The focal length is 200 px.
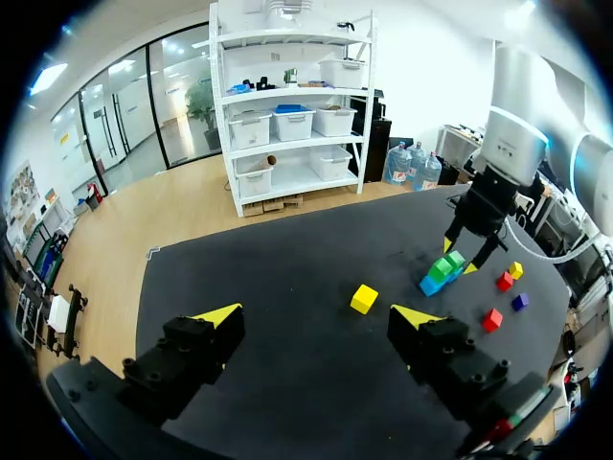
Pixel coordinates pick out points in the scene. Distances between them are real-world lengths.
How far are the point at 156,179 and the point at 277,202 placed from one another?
2109 mm

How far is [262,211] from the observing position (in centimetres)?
161.5

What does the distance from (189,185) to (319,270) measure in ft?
7.57

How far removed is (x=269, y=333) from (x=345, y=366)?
121mm

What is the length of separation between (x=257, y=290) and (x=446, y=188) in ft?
2.32

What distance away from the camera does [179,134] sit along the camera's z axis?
216.6cm

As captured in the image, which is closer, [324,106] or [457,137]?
[324,106]

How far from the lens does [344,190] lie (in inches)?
73.80

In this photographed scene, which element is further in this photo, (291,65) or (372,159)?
(372,159)

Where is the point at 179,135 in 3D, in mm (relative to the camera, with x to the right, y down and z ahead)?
(-1972, -1433, 2174)

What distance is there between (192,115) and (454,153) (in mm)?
3800

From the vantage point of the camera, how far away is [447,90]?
1.69m

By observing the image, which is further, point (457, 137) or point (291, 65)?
point (457, 137)

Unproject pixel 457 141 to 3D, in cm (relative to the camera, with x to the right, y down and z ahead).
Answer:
(204.9, -134.4, 215.1)

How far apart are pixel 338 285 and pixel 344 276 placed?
0.02 metres

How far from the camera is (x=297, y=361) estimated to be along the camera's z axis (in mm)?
241

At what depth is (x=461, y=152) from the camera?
226.0 centimetres

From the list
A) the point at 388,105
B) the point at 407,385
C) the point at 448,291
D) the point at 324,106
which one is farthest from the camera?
the point at 388,105

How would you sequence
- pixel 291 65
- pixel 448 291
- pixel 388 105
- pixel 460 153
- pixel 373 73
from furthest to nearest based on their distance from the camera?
1. pixel 460 153
2. pixel 388 105
3. pixel 291 65
4. pixel 373 73
5. pixel 448 291

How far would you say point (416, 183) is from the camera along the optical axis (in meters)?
1.93

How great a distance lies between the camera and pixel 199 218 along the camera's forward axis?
1.56m

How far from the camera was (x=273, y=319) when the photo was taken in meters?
0.29

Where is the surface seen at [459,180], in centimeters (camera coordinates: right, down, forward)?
(199.6, -74.7, 221.1)
